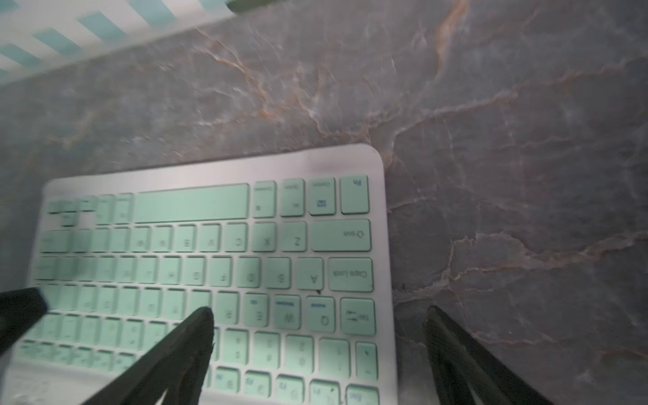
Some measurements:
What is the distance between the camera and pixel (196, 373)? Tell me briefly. The scene depth at pixel (196, 373) is 8.6 centimeters.
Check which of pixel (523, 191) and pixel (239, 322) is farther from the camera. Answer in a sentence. Between pixel (523, 191) and pixel (239, 322), the more distant from the lens is pixel (239, 322).
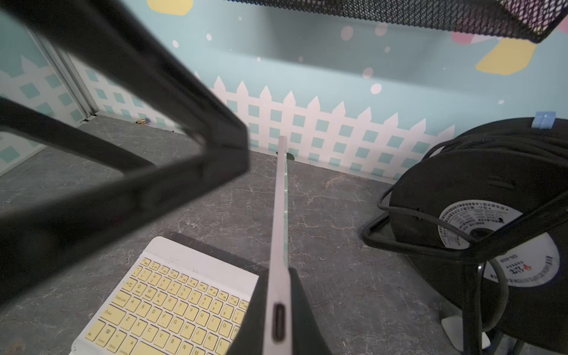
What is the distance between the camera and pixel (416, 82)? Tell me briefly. The scene depth at pixel (416, 82) is 40.7 centimeters.
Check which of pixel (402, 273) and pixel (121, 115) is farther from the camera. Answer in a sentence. Between pixel (402, 273) and pixel (121, 115), the more distant from the lens is pixel (121, 115).
